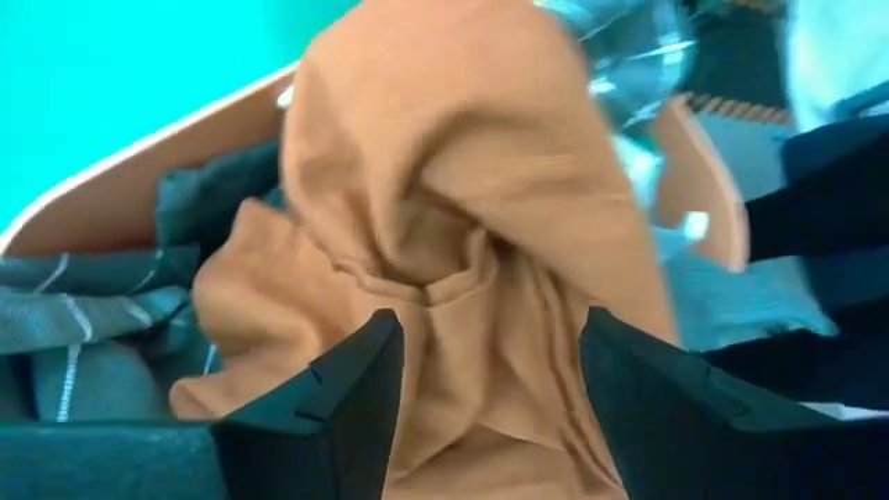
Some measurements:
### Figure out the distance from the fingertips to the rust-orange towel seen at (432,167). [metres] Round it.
Approx. 0.05 m.

